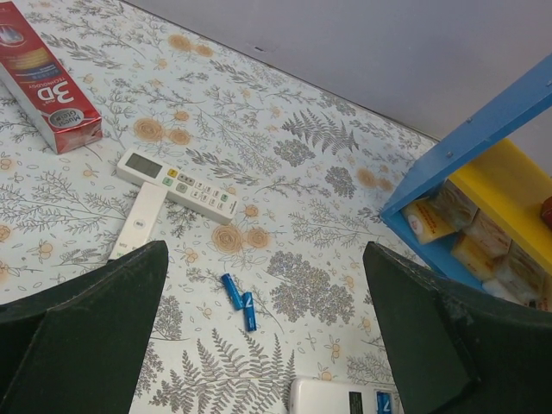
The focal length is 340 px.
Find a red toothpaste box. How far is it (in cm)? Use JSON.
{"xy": [64, 116], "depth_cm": 36.9}
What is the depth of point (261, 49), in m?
0.64
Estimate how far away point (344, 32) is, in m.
0.59
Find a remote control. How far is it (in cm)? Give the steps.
Pixel: (191, 191)
Edge pixels: (120, 159), (235, 212)
Apparent size = sqrt((235 - 120)^2 + (212 - 159)^2) = 127 px
Physical size: about 14.8 cm
Distance = focal length * physical size / apparent size = 340 * 14.8 / 127 = 39.6 cm
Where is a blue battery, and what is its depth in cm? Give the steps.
Pixel: (230, 288)
Edge pixels: (223, 274), (241, 309)
Apparent size = sqrt((241 - 223)^2 + (309 - 274)^2) = 39 px
Physical size: about 4.3 cm
Distance = focal length * physical size / apparent size = 340 * 4.3 / 39 = 37.5 cm
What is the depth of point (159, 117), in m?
0.47
